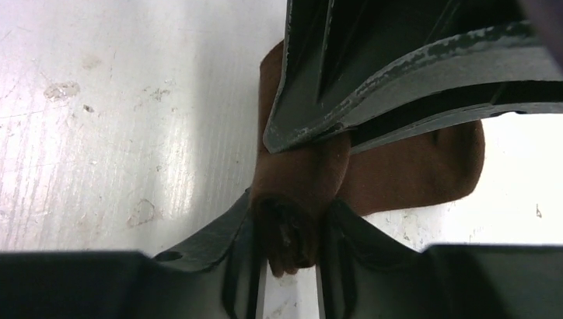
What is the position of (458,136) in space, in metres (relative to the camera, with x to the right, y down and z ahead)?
(0.109, -0.014, 0.202)

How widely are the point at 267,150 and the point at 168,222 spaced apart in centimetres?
5.6

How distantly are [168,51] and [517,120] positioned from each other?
0.26m

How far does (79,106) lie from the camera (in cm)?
14.1

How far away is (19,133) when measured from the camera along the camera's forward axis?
13.2cm

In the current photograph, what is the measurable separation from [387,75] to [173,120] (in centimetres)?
10.7

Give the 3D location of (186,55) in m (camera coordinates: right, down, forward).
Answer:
(-0.045, -0.049, 0.161)

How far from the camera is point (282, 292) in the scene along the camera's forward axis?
162mm

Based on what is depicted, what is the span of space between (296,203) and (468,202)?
164mm

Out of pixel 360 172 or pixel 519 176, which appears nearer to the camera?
pixel 360 172

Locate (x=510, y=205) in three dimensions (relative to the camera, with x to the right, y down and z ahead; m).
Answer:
(0.165, 0.033, 0.235)

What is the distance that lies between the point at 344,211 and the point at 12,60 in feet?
0.46

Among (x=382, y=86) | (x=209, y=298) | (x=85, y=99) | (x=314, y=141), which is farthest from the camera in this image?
(x=85, y=99)

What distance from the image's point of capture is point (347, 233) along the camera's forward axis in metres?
0.09

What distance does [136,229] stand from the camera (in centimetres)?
14.2

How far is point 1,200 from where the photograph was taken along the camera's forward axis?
0.13m

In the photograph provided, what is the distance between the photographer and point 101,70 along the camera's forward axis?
0.479 feet

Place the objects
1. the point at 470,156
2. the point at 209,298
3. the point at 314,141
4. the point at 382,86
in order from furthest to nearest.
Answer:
the point at 470,156, the point at 314,141, the point at 382,86, the point at 209,298

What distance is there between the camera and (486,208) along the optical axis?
225 mm

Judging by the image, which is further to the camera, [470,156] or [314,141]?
[470,156]

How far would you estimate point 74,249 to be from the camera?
137 mm

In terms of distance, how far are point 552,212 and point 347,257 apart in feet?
0.88

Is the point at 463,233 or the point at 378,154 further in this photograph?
the point at 463,233
